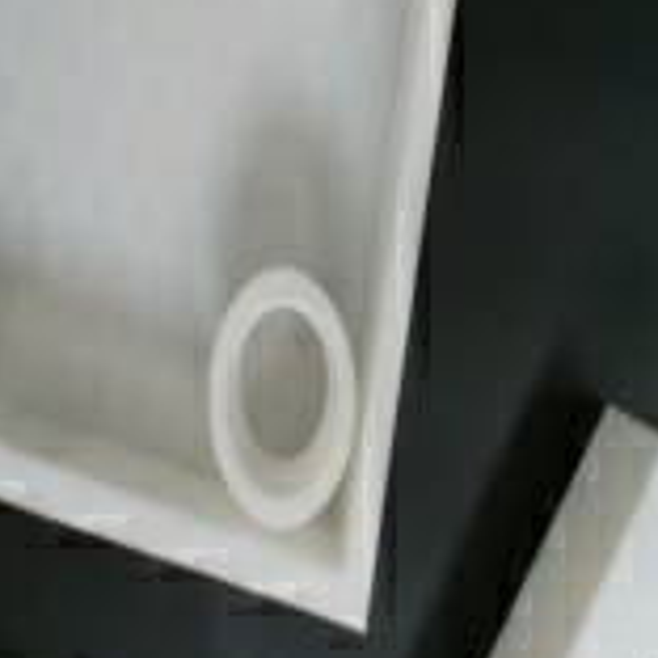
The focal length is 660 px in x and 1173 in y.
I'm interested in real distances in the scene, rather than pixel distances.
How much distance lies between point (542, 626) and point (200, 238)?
104 mm

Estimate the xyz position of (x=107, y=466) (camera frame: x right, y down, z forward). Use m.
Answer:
(-0.052, 0.018, 0.155)

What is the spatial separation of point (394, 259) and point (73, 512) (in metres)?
0.076

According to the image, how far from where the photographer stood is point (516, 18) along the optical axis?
175 millimetres

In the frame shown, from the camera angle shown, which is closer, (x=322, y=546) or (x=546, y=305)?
(x=322, y=546)

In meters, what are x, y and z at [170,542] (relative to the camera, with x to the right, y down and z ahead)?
(-0.035, 0.026, 0.145)

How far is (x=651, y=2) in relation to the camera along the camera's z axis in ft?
0.581

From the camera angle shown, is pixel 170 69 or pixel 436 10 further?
pixel 170 69

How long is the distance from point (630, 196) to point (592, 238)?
0.012 meters

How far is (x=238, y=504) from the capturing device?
0.532ft

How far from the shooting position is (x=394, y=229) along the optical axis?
14.5cm

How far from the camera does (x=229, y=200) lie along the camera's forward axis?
0.559 feet

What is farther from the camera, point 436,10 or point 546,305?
point 546,305

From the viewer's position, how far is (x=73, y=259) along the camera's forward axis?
16.8cm

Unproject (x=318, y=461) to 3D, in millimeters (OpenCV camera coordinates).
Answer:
(-2, 17, 154)

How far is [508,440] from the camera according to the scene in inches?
7.10

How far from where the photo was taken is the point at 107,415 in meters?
0.170

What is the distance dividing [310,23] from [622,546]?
0.105 meters

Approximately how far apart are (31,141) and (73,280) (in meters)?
0.021

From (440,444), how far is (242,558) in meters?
0.060

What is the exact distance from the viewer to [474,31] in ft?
0.570
